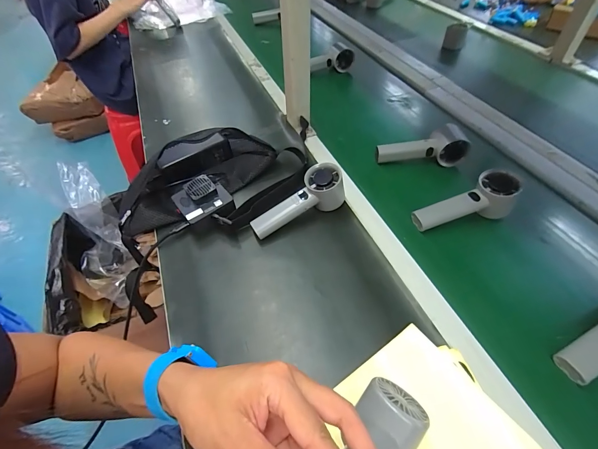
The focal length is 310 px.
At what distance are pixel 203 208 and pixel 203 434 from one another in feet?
1.146

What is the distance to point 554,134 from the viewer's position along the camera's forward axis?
0.739 m

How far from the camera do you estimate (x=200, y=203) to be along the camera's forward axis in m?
0.481

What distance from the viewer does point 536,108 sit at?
794mm

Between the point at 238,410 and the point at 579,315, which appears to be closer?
the point at 238,410

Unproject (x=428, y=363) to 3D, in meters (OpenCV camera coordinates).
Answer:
(0.137, 0.146, 0.325)

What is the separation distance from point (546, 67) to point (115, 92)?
1357mm

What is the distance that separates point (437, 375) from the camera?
12.51 inches

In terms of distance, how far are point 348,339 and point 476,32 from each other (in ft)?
3.454

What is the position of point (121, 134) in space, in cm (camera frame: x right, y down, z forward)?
(-78.9, -40.0, 136.4)

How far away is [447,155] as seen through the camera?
552mm

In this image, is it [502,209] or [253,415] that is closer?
[253,415]

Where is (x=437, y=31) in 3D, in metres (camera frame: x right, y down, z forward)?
(0.407, -0.568, 0.906)

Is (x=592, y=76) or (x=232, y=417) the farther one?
(x=592, y=76)

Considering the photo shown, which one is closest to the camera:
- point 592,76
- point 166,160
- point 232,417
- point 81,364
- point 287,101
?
point 232,417

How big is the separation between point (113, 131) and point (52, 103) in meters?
0.852

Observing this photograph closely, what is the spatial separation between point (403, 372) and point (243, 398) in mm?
207

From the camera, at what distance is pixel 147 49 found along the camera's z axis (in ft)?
3.454

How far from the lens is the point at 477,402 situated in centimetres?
29.8

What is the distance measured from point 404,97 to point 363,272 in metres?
0.511

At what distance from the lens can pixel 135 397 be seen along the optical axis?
0.804 feet

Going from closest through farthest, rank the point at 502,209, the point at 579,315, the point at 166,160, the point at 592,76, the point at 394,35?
the point at 579,315
the point at 502,209
the point at 166,160
the point at 592,76
the point at 394,35

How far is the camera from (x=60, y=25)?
0.993 meters
